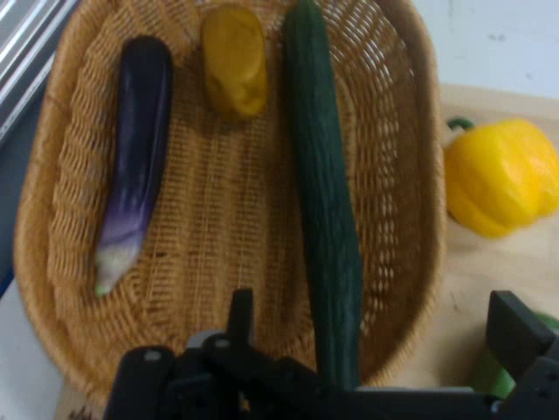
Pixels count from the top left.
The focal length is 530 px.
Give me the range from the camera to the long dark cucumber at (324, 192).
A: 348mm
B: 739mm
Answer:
A
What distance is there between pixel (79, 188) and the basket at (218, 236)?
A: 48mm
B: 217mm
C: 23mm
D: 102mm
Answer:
D
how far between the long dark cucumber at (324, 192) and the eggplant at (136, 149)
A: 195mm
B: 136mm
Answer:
B
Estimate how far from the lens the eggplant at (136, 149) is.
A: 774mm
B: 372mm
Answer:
B
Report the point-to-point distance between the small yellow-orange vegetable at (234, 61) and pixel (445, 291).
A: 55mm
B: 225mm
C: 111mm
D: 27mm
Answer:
B
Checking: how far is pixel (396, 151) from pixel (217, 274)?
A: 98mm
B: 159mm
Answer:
B
